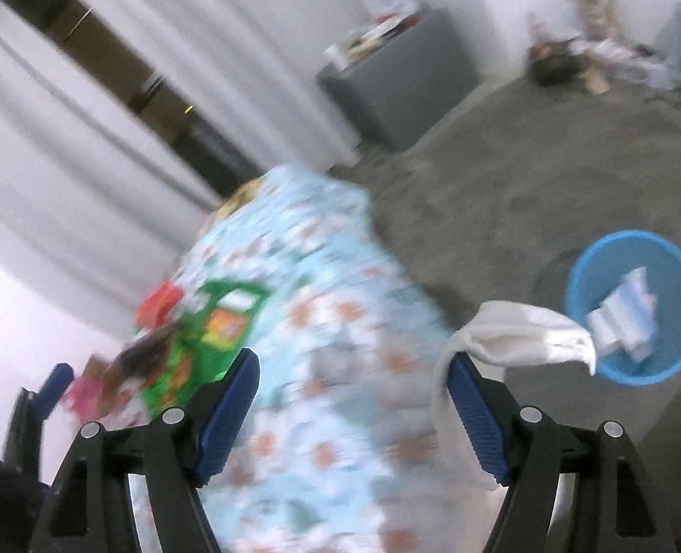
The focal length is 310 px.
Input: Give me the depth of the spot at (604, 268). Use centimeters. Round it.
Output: 37 centimeters
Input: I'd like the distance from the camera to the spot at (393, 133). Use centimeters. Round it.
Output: 102 centimeters
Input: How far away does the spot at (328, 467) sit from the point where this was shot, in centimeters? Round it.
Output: 19 centimeters
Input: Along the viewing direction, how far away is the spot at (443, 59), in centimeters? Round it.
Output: 92 centimeters
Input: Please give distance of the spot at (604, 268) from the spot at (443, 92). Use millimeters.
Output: 941 millimeters
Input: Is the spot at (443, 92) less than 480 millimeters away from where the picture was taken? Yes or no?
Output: no
